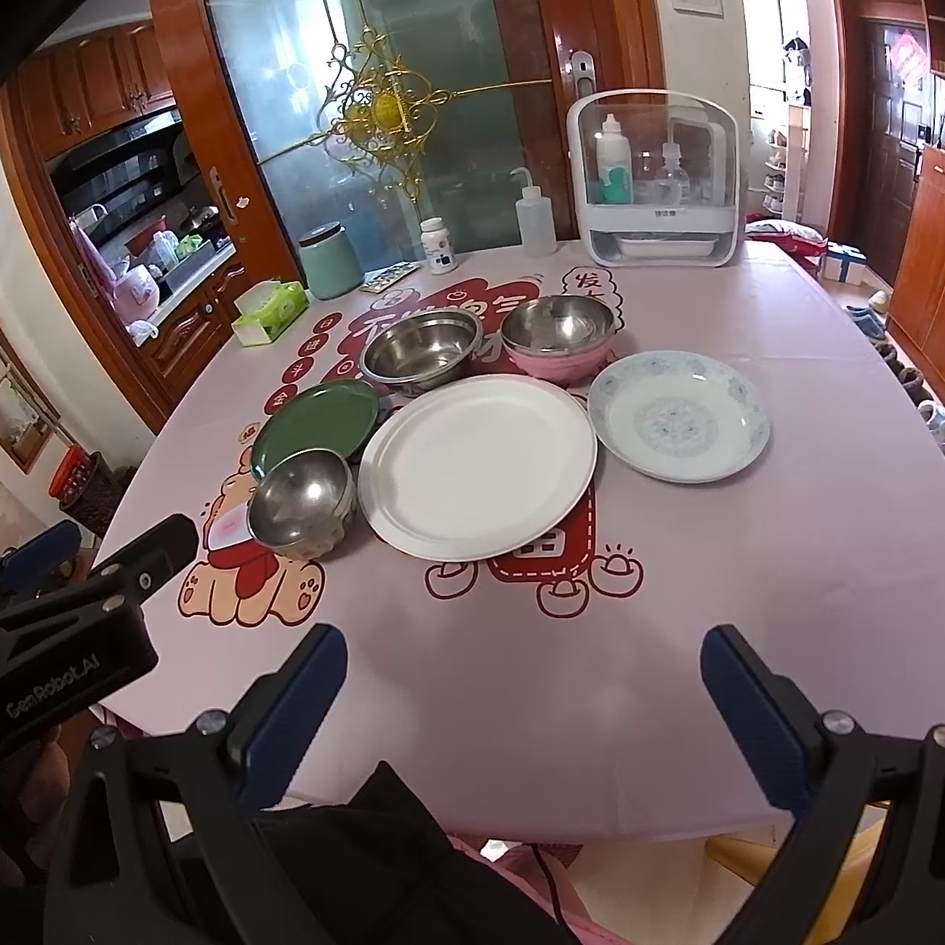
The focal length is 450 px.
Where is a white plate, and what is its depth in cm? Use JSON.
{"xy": [483, 464], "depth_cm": 42.3}
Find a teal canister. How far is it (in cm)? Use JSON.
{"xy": [334, 273], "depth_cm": 70.7}
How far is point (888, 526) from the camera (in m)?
0.309
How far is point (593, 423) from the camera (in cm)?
39.9
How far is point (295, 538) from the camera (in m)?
0.358
